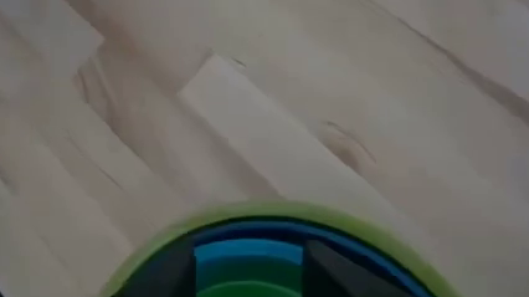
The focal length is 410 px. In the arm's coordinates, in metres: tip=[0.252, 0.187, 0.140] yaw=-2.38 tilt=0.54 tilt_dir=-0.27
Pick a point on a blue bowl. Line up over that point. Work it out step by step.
Blue bowl: pixel (245, 254)
Spot straight below the gripper: (284, 241)
Gap right in the image: about -0.018 m
Gap up in the image: about -0.005 m
Image right, in the arm's axes = (cos(yaw), sin(yaw)) = (cos(-2.38), sin(-2.38)) = (-0.724, -0.690)
Image up, in the arm's axes = (-sin(yaw), cos(yaw)) = (0.690, -0.724)
Move = gap right * image right + gap up * image up = -0.018 * (-0.724, -0.690) + (-0.005) * (0.690, -0.724) = (0.010, 0.016) m
Goal = tip + move = (0.252, 0.187) + (0.010, 0.016) = (0.262, 0.203) m
Distance to move = sqrt(0.010^2 + 0.016^2) = 0.019 m
Lined up to begin with (within 0.02 m)? 0.019 < 0.02, so yes
